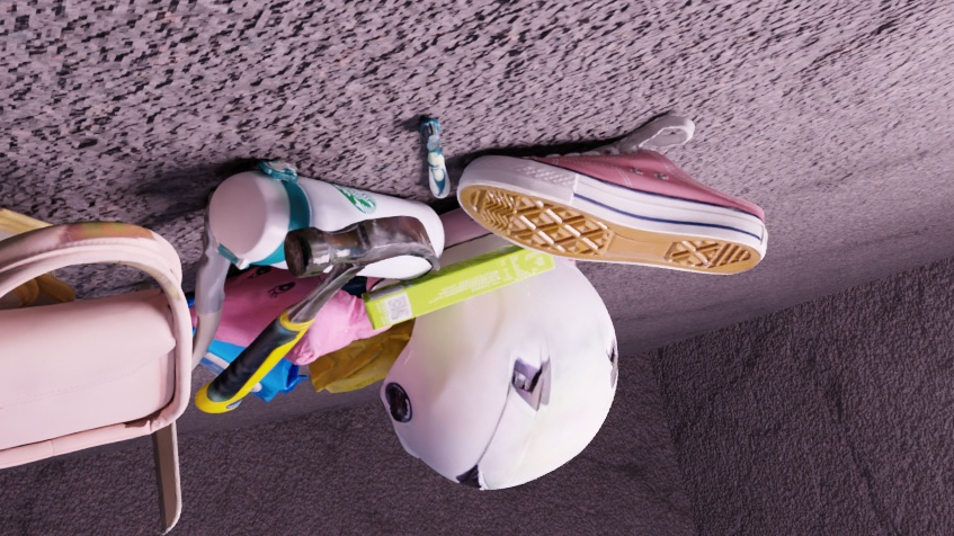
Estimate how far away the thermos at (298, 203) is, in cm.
75.1
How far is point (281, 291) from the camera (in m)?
0.90
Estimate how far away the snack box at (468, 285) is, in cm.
86.5
